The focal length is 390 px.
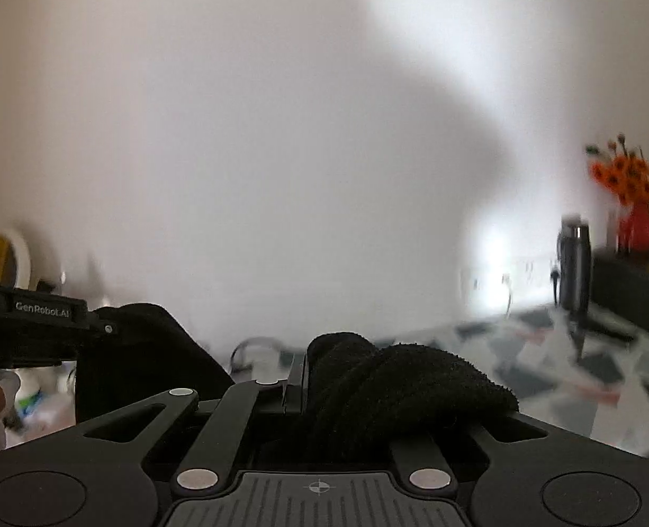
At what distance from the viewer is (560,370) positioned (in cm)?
70.8

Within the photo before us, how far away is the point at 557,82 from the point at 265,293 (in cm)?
100.2

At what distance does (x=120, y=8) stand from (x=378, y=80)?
72.5 cm

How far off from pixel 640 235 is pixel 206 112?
4.075 feet

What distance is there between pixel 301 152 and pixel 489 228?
1.704 feet

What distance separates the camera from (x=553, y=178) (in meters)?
0.967

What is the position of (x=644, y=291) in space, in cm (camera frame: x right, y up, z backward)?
(82.1, -7.0, -77.5)

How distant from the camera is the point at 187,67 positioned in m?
0.858

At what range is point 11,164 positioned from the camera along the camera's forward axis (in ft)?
2.850

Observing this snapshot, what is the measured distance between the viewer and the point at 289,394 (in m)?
0.095

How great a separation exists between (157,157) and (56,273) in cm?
44.7

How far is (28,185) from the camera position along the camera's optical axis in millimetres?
886

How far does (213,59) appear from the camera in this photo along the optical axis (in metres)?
0.858

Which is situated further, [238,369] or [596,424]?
[238,369]

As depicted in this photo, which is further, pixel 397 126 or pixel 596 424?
pixel 397 126

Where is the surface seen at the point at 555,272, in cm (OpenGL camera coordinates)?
(66.7, -2.4, -101.6)

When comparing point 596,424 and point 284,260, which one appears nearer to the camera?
point 596,424

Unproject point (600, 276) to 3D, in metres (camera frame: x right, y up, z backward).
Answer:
(0.798, -0.037, -0.951)

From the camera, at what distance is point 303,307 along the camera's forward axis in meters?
0.983

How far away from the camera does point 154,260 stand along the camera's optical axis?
93.9 centimetres

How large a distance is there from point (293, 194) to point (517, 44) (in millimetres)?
747
